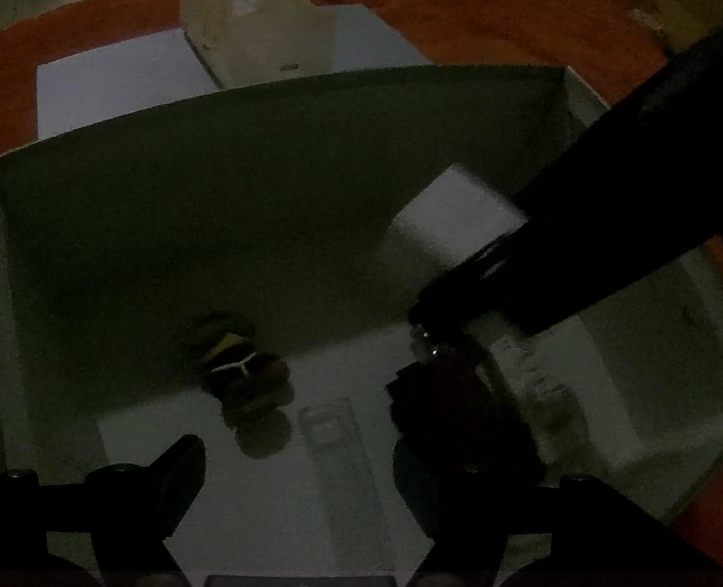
Seen from the camera, the surface at column 358, row 477 lies at a depth of 261 millimetres.
The distance from the camera to the surface at column 222, row 56 is 297 millimetres.
For the surface at column 185, row 49 versus the surface at column 286, row 492, closer to the camera is the surface at column 286, row 492.
Comparing the surface at column 223, row 45 with the surface at column 134, row 203, the object at greater depth is the surface at column 223, row 45.
In this image, the depth of the surface at column 280, row 449 is roughly 260 millimetres.
